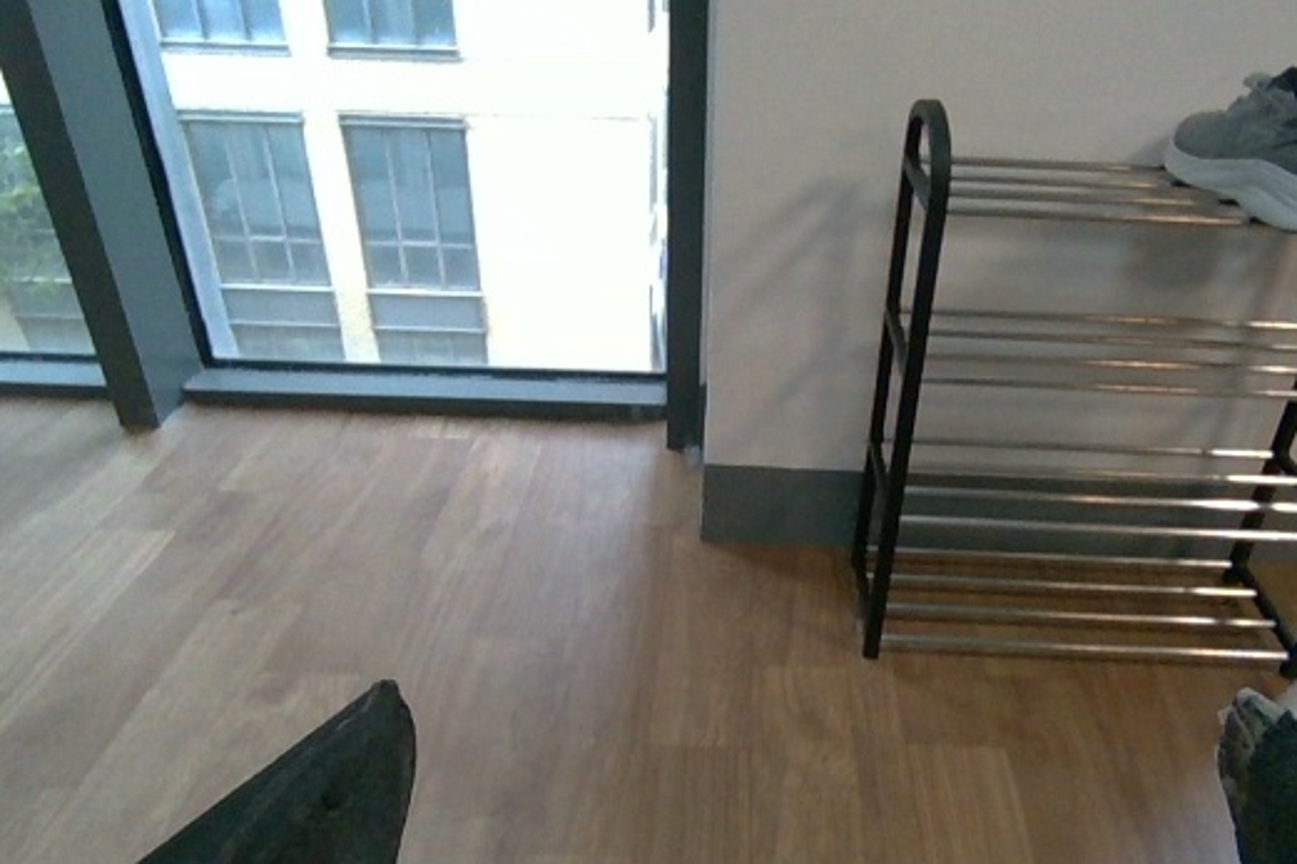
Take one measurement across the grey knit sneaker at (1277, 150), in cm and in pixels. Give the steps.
Actual size: about 11.2 cm
Edge pixels: (1262, 221), (1295, 70)
Apparent size = sqrt((1295 - 1262)^2 + (221 - 70)^2) = 155 px
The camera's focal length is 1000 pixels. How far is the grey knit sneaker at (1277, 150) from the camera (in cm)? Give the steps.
Distance = focal length * actual size / apparent size = 1000 * 11.2 / 155 = 72.3 cm
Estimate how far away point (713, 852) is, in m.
0.806
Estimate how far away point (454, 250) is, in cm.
154.8
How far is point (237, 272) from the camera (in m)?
1.556
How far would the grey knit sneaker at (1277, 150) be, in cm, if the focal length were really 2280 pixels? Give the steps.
Distance = focal length * actual size / apparent size = 2280 * 11.2 / 155 = 164.7 cm
